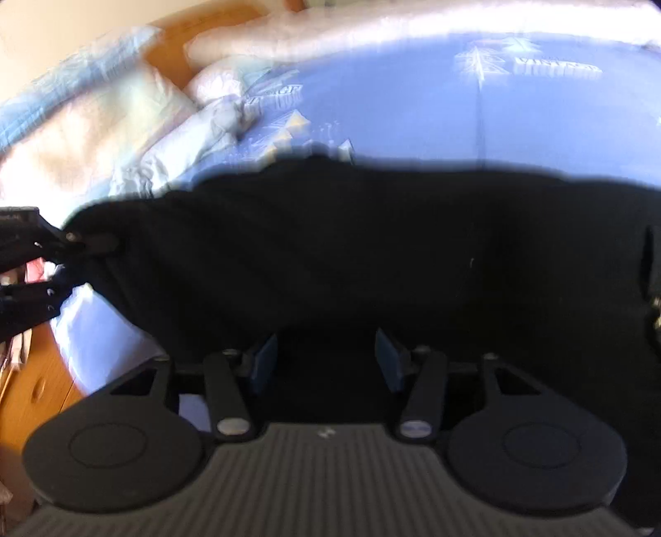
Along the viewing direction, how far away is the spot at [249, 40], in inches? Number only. 35.1
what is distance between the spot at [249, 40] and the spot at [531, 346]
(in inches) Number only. 49.3
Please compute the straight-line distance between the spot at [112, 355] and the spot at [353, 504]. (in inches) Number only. 10.7
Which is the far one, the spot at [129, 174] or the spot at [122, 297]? spot at [129, 174]
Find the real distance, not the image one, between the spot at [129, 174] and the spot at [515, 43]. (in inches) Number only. 36.6
